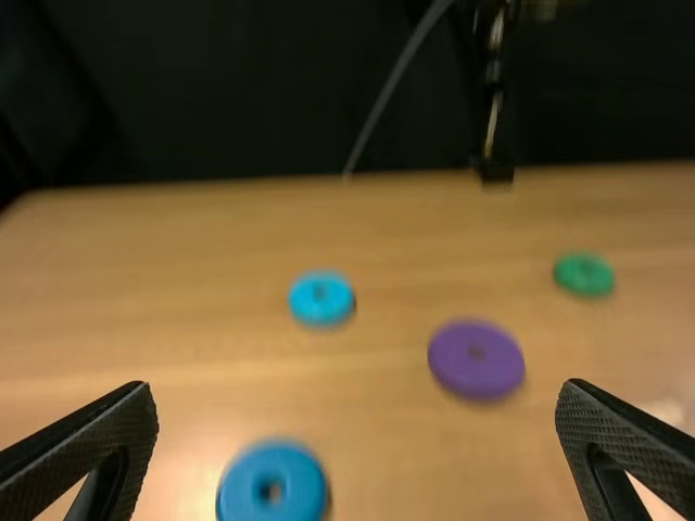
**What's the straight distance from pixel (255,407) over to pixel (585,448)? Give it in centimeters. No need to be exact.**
29 centimetres

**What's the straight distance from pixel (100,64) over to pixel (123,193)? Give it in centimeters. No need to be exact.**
18 centimetres

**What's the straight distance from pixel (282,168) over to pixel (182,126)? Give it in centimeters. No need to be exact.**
17 centimetres

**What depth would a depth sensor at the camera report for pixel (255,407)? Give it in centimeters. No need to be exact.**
33 centimetres

